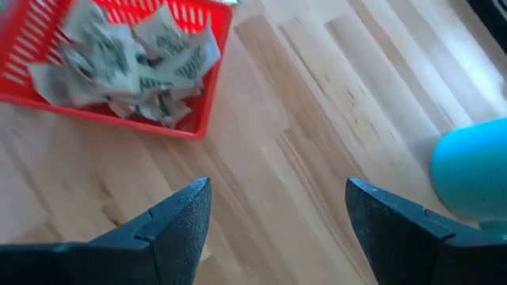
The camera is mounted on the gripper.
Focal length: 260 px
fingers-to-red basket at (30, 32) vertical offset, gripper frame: Up by 6.6cm.
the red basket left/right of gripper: Left.
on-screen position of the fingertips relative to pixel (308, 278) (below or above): Above.
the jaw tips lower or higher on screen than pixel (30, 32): Lower.
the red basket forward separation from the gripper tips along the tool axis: 11.7cm.
